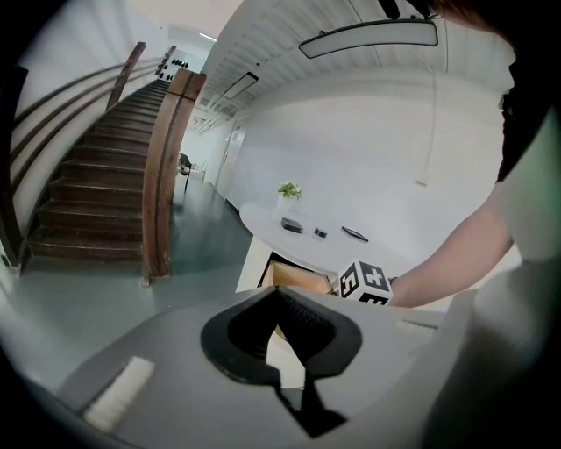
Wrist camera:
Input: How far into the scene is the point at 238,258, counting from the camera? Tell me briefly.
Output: The camera sees the point at 238,258 at a depth of 137.3 cm.
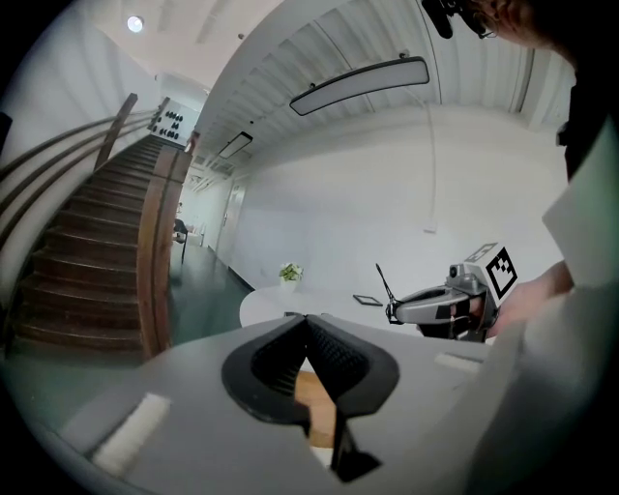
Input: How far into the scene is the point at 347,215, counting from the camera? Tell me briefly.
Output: The camera sees the point at 347,215 at a depth of 130.1 cm.
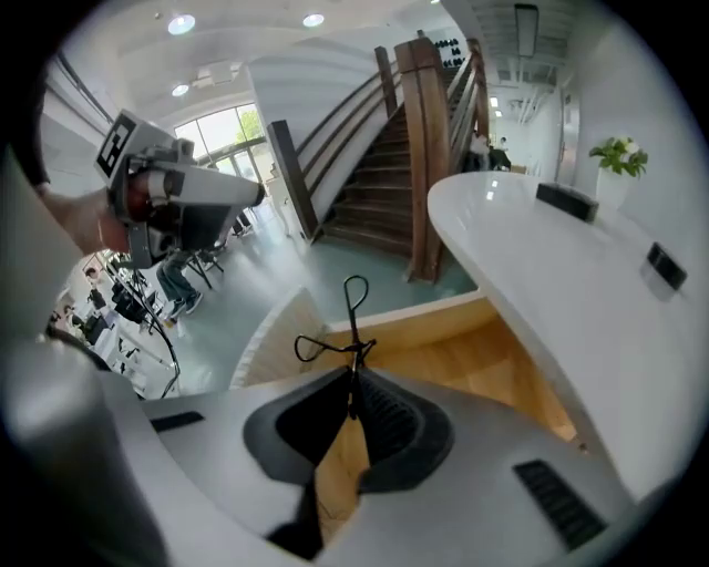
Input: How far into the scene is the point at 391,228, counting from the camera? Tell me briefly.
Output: The camera sees the point at 391,228 at a depth of 143.9 cm.
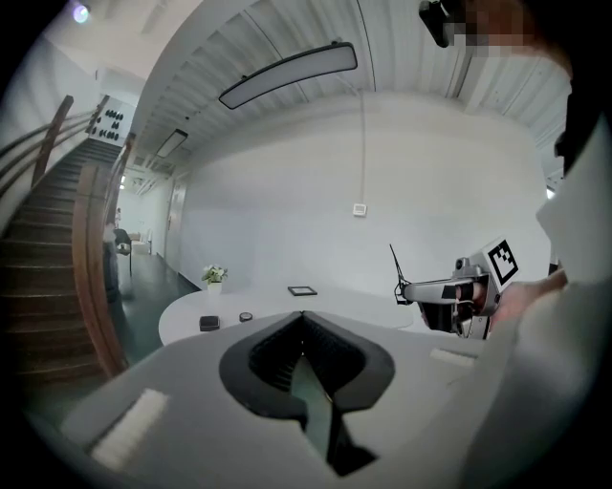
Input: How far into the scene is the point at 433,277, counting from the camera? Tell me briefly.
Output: The camera sees the point at 433,277 at a depth of 78.0 cm.
